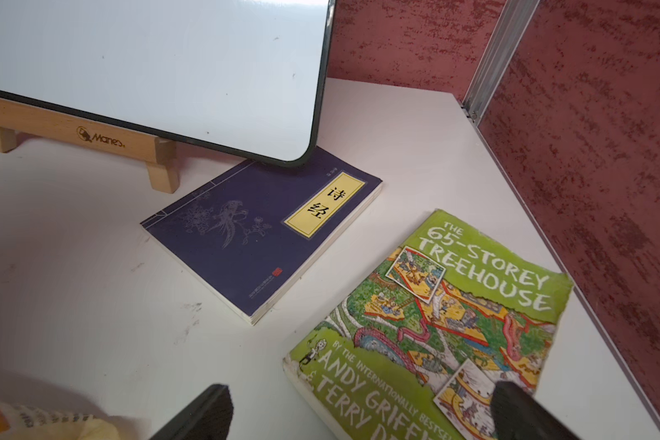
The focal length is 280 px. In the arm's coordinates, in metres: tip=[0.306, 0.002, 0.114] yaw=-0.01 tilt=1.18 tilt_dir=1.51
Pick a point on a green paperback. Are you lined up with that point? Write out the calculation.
Green paperback: at (439, 341)
Spot straight below the gripper: (340, 437)
Error right in the image ≈ 0.064 m
Error up in the image ≈ 0.053 m
Image right, in the arm's axes = (cos(yaw), sin(yaw)) = (cos(-0.01), sin(-0.01)) = (1.000, -0.010)
Image up, in the arm's axes = (-sin(yaw), cos(yaw)) = (0.010, 1.000)
Move = error right × image right + error up × image up = 0.064 × (1.000, -0.010) + 0.053 × (0.010, 1.000) = (0.065, 0.052) m
Goal = tip + move = (0.306, 0.002) + (0.065, 0.052) = (0.371, 0.054) m
Distance to move = √(0.065² + 0.052²) = 0.083 m
Lined up (within 0.02 m)? 0.083 ≥ 0.02, so no
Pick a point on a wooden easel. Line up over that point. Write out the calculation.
Wooden easel: at (70, 133)
Spot straight below the gripper: (340, 437)
Error right in the image ≈ -0.225 m
Error up in the image ≈ 0.176 m
Image right, in the arm's axes = (cos(yaw), sin(yaw)) = (cos(-0.01), sin(-0.01)) = (1.000, -0.010)
Image up, in the arm's axes = (-sin(yaw), cos(yaw)) = (0.010, 1.000)
Move = error right × image right + error up × image up = -0.225 × (1.000, -0.010) + 0.176 × (0.010, 1.000) = (-0.223, 0.178) m
Goal = tip + move = (0.306, 0.002) + (-0.223, 0.178) = (0.083, 0.180) m
Distance to move = √((-0.223)² + 0.178²) = 0.285 m
Lined up before the move (within 0.02 m)? 0.285 ≥ 0.02, so no
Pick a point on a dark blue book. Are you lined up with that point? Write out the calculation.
Dark blue book: at (262, 237)
Spot straight below the gripper: (340, 437)
Error right in the image ≈ -0.073 m
Error up in the image ≈ 0.133 m
Image right, in the arm's axes = (cos(yaw), sin(yaw)) = (cos(-0.01), sin(-0.01)) = (1.000, -0.010)
Image up, in the arm's axes = (-sin(yaw), cos(yaw)) = (0.010, 1.000)
Move = error right × image right + error up × image up = -0.073 × (1.000, -0.010) + 0.133 × (0.010, 1.000) = (-0.072, 0.134) m
Goal = tip + move = (0.306, 0.002) + (-0.072, 0.134) = (0.234, 0.136) m
Distance to move = √((-0.072)² + 0.134²) = 0.152 m
Lined up (within 0.02 m)? 0.152 ≥ 0.02, so no
